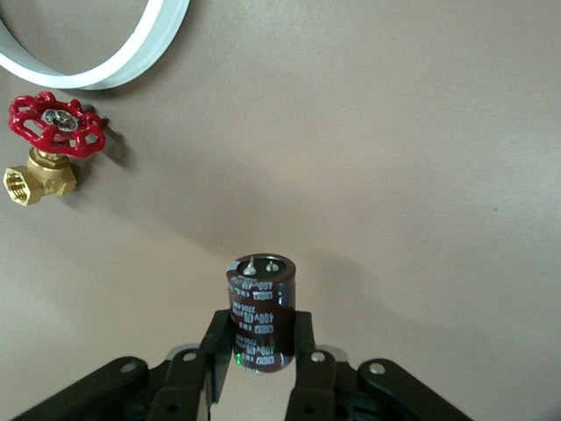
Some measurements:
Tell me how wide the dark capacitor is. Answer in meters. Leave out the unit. 0.028
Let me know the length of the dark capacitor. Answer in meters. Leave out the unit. 0.052
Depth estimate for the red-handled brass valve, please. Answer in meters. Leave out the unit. 0.189
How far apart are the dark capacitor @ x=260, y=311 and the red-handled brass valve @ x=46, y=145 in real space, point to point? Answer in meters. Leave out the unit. 0.155
